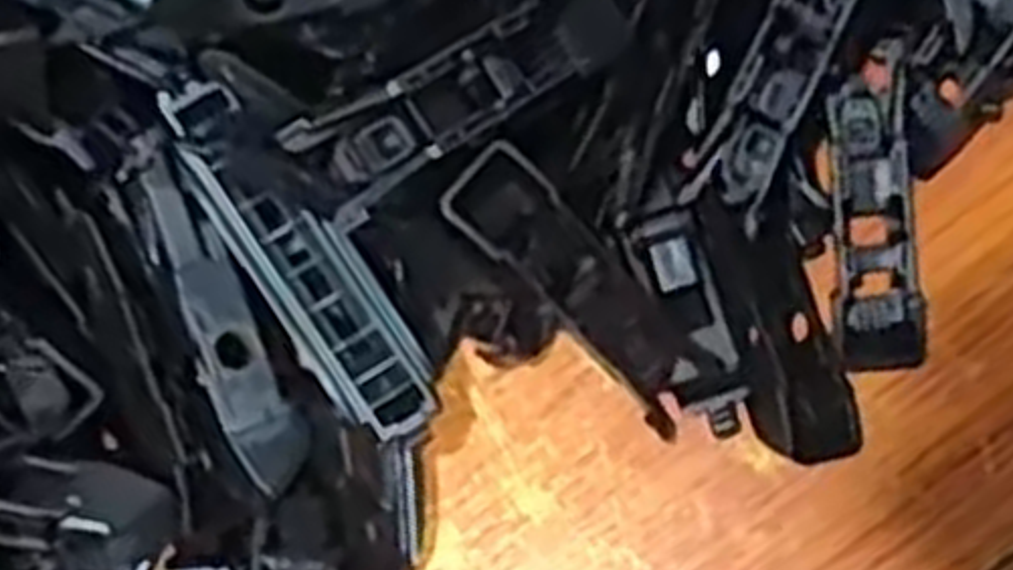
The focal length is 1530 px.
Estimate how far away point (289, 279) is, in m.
0.294
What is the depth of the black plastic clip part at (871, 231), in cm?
32.9
